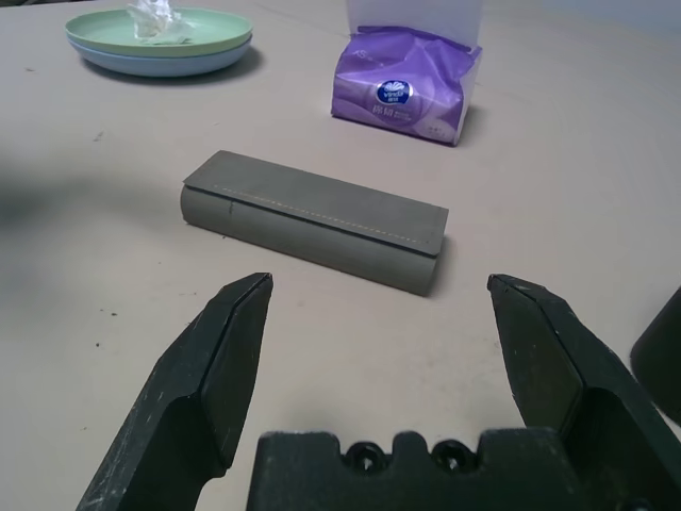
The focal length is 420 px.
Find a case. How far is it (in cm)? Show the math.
Pixel: (313, 218)
Edge pixels: (184, 184), (442, 254)
Size in the image = √((442 − 184)² + (254 − 184)²) = 267 px
Real size ≈ 14.8 cm
Distance from the camera = focal length × real size / size in the image = 420 × 14.8 / 267 = 23.3 cm
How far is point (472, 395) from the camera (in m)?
0.185
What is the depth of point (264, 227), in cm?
23.7
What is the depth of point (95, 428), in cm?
15.6
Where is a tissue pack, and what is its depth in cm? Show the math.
Pixel: (405, 94)
Edge pixels: (344, 50), (475, 74)
Size in the image = √((475 − 344)² + (74 − 50)²) = 133 px
Real size ≈ 11.2 cm
Distance from the camera = focal length × real size / size in the image = 420 × 11.2 / 133 = 35.4 cm
